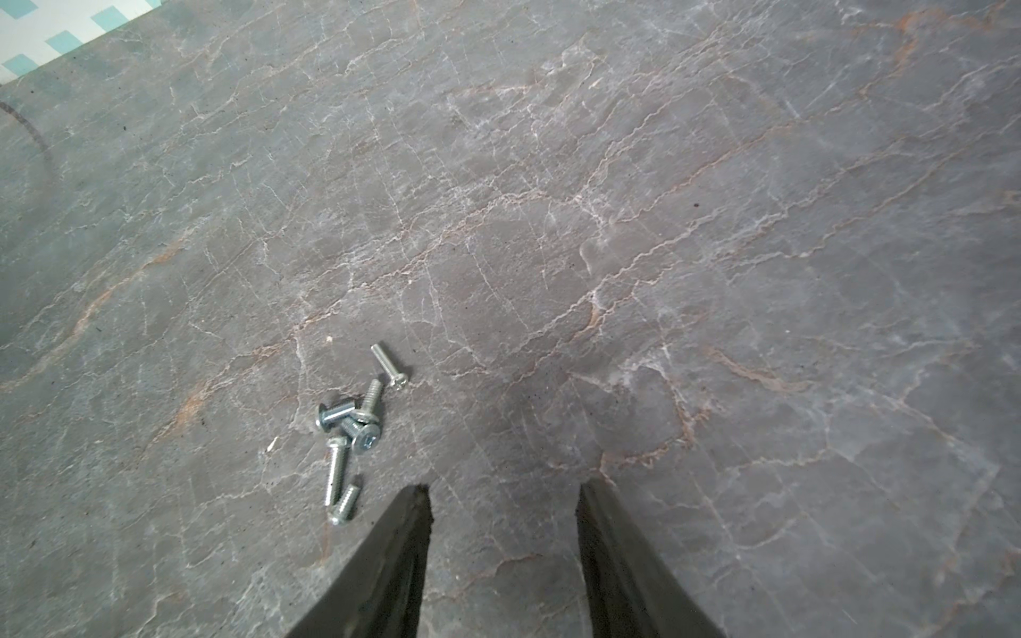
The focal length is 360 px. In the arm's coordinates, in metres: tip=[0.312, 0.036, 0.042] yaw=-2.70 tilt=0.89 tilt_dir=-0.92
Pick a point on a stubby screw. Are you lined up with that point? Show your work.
Stubby screw: at (342, 512)
Where the gripper would land if lowered vertically: (527, 503)
Gap right in the image ≈ -0.070 m
Gap up in the image ≈ -0.006 m
Image right, in the arm's axes = (cos(yaw), sin(yaw)) = (cos(-2.70), sin(-2.70)) = (-0.904, -0.427)
Image up, in the arm's axes = (-sin(yaw), cos(yaw)) = (0.427, -0.904)
Move = gap right × image right + gap up × image up = -0.070 × (-0.904, -0.427) + (-0.006) × (0.427, -0.904) = (0.061, 0.035) m
New position = tip + move = (0.312, 0.036) + (0.061, 0.035) = (0.373, 0.071) m
Length of the move = √(0.061² + 0.035²) = 0.070 m
Lined up (within 0.02 m)? 0.070 ≥ 0.02, so no
